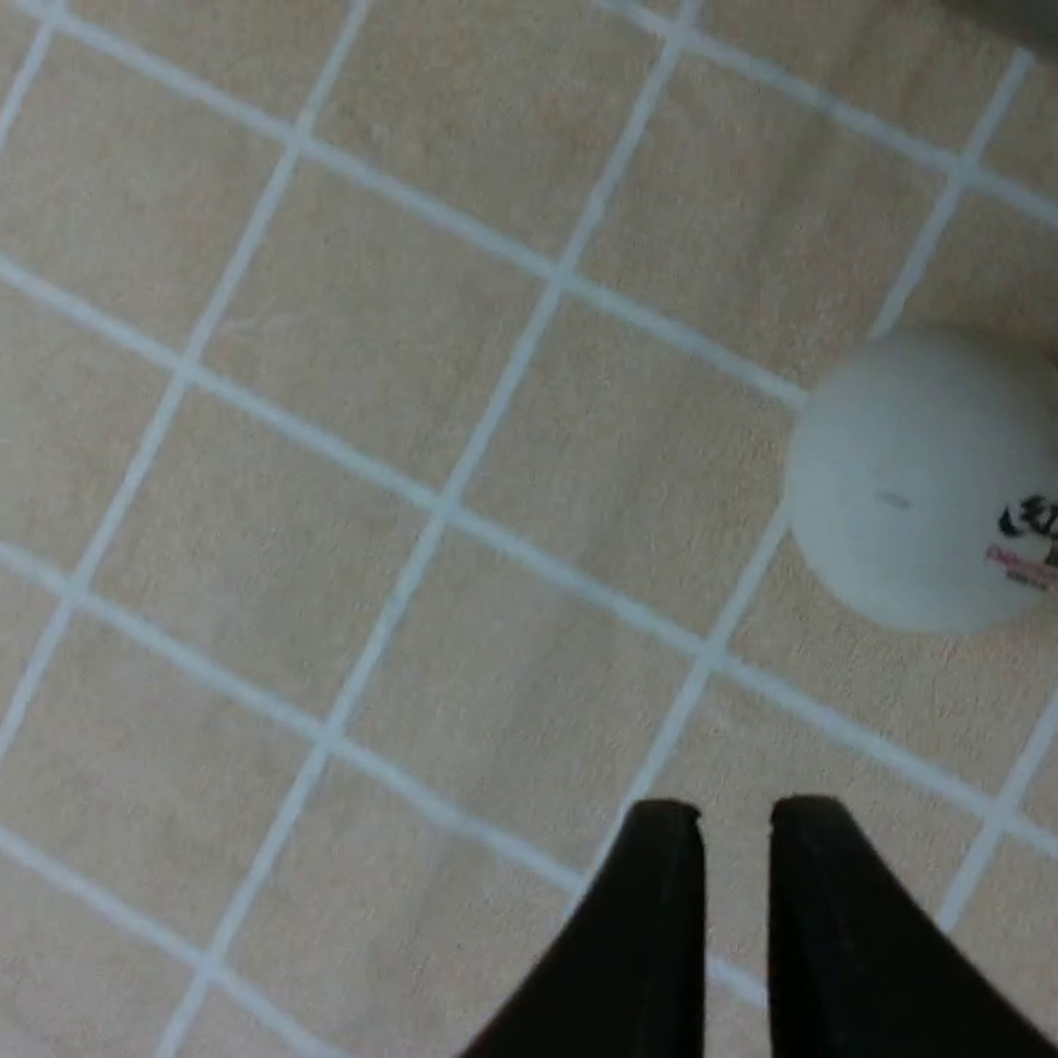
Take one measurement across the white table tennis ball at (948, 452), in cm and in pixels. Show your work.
Real span ≈ 3.8 cm
Edge pixels: (899, 627), (982, 336)
Apparent span = √((982 - 899)² + (627 - 336)²) = 303 px
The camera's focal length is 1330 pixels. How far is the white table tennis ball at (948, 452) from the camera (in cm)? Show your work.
Distance from the camera = focal length · real span / apparent span = 1330 · 3.8 / 303 = 16.7 cm
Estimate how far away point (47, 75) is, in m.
0.222
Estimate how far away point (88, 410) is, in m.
0.218
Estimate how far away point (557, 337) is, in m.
0.206
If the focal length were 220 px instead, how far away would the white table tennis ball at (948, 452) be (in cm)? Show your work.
Distance from the camera = focal length · real span / apparent span = 220 · 3.8 / 303 = 2.8 cm
